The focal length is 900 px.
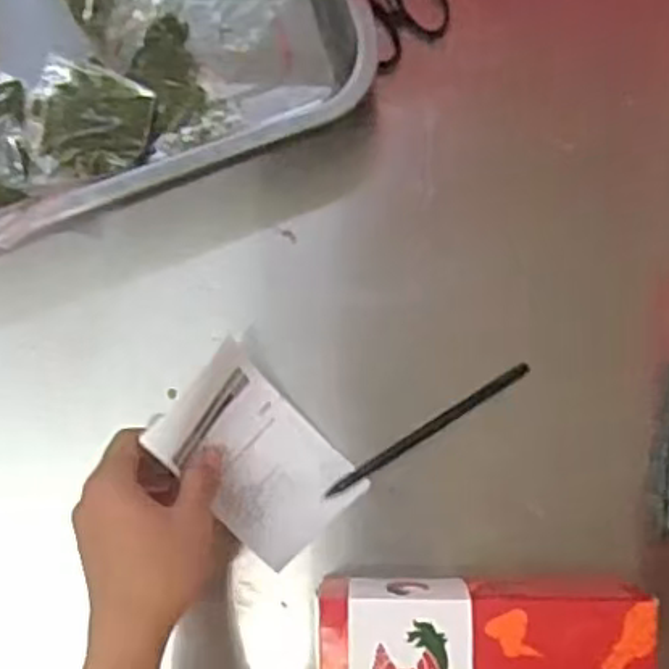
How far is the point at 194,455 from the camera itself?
1.662 feet

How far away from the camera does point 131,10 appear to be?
0.56 metres

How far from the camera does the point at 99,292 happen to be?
1.14m

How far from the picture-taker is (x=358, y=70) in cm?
52.7

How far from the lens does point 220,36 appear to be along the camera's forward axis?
582 millimetres

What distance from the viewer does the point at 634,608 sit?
467mm

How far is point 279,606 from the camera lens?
52.4 centimetres

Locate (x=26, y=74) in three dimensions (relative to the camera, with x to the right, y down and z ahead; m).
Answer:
(-0.193, -0.155, 0.581)

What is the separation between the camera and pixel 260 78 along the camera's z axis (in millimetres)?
577

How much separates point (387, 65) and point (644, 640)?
0.36 metres

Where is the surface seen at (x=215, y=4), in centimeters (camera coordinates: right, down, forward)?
(-7.5, -19.2, 58.3)

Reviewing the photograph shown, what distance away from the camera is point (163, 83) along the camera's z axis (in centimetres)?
57.4

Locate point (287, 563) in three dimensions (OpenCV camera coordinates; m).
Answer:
(-0.029, 0.139, 0.527)
